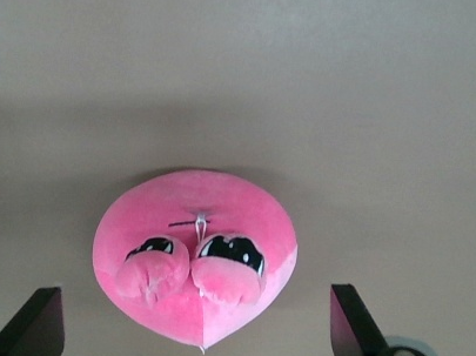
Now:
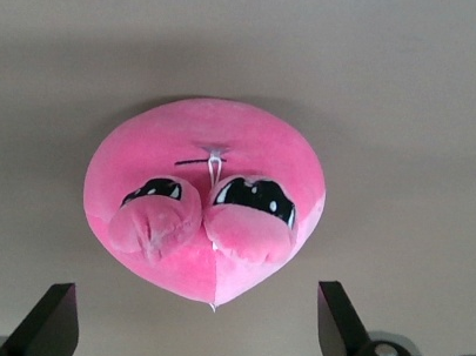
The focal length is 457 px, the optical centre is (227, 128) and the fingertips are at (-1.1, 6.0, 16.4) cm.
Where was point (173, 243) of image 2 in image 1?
[166, 288]
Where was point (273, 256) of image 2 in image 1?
[245, 298]
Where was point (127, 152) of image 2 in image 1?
[129, 216]
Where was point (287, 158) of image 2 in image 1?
[261, 218]
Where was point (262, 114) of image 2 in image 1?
[241, 182]
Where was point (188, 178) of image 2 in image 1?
[179, 236]
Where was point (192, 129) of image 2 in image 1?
[182, 197]
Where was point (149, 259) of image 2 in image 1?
[148, 302]
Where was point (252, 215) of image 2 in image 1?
[228, 265]
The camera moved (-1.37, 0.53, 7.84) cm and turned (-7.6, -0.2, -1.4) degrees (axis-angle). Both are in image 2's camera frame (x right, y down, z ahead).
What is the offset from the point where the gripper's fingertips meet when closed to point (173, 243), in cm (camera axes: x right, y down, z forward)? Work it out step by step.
Match in image 1: (166, 288)
Lens distortion: small, but there's too little parallax to triangulate reliably
Estimated depth: about 24.6 cm
Right of the camera = (x - centre x) * depth / focal length = (173 - 227) * 24.6 / 457 = -2.9 cm
Down from the camera = (y - centre y) * depth / focal length = (243 - 128) * 24.6 / 457 = 6.2 cm
Offset = (right, down, depth) - fingertips = (-2.9, 6.2, 24.6) - (-1.1, 6.0, 16.4) = (-1.8, 0.2, 8.2) cm
If I closed now, would that point be between the fingertips? no
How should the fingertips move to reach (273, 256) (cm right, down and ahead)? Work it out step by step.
Match in image 1: (245, 298)
Lens distortion: small
With the camera's turn undone = (245, 298) rotated by (7.6, 0.2, 1.4) degrees = (243, 232)
Parallax in x = 243 - 273 = -30 px
Pixels from centre = 243 - 227 = 16 px
Depth = (focal length * move right - pixels from centre * move ahead) / parallax = (457 * (-1.37) - 16 * 7.84) / (-30) = (-626.09 - 125.44) / (-30) = -751.53 / (-30) = 25.1 cm
Right of the camera = (x - centre x) * depth / focal length = (273 - 227) * 25.1 / 457 = 2.5 cm
Down from the camera = (y - centre y) * depth / focal length = (256 - 128) * 25.1 / 457 = 7.0 cm
Offset = (right, down, depth) - fingertips = (2.5, 7.0, 25.1) - (-1.1, 6.0, 16.4) = (3.6, 1.0, 8.7) cm
If I closed now, would that point be between the fingertips? no
